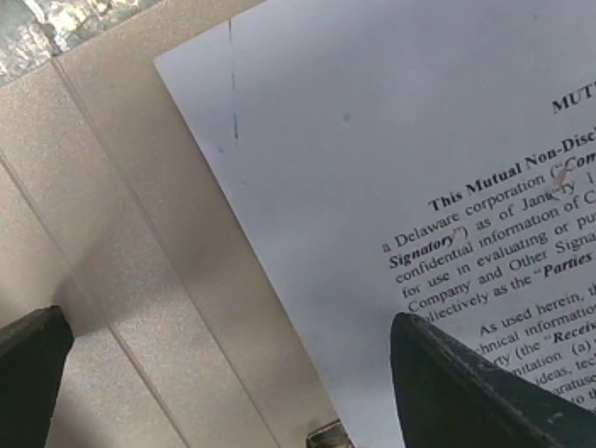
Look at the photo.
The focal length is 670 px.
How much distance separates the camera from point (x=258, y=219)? ~0.141 m
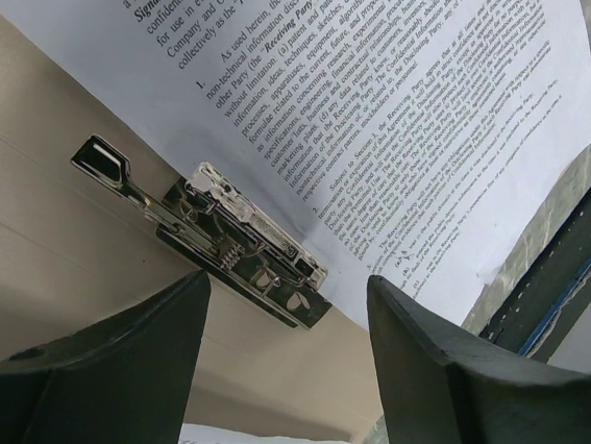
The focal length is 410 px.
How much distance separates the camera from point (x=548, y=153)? ~0.259 m
